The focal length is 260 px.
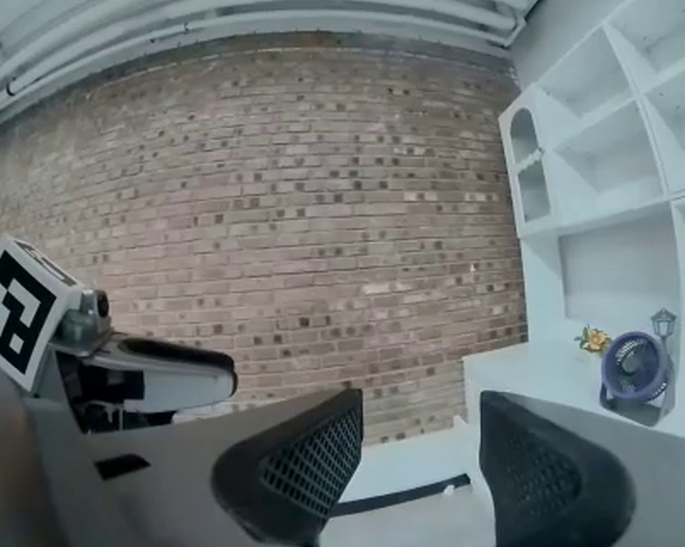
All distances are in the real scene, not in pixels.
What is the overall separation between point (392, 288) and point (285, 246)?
49.7cm

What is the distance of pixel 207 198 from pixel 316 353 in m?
0.836

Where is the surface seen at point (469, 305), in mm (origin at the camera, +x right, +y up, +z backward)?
(594, -159, -1118)

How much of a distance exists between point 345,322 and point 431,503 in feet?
3.250

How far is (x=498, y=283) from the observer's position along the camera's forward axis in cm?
111.9

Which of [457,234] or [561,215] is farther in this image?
[457,234]

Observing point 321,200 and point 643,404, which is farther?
point 321,200

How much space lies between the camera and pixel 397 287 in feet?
3.684

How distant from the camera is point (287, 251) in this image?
113.2 cm

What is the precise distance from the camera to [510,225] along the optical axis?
1.129 m

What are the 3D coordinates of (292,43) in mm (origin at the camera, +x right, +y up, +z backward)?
(-356, 1246, -1186)

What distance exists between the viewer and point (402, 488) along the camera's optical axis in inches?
40.82

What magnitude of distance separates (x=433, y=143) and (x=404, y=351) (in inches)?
40.31

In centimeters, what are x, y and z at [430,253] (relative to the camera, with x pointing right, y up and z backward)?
(39.5, 9.4, -112.7)

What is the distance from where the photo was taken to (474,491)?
0.929 m

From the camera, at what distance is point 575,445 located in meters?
0.045

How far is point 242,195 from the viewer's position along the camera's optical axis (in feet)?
3.758

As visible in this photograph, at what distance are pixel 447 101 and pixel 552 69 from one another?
609 mm

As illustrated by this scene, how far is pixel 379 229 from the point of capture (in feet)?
3.716

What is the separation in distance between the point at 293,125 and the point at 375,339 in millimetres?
1059

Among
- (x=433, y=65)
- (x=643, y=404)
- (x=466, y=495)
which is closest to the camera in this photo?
(x=643, y=404)

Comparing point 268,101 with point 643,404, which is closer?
point 643,404

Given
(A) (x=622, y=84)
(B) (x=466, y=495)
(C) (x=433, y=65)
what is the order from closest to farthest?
(A) (x=622, y=84) < (B) (x=466, y=495) < (C) (x=433, y=65)
